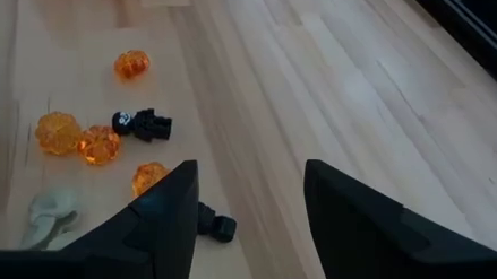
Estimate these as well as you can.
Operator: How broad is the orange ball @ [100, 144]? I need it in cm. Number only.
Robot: 2.2
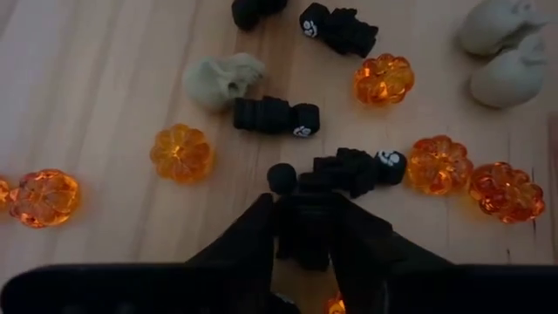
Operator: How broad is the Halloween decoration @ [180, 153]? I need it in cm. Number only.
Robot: 2.2
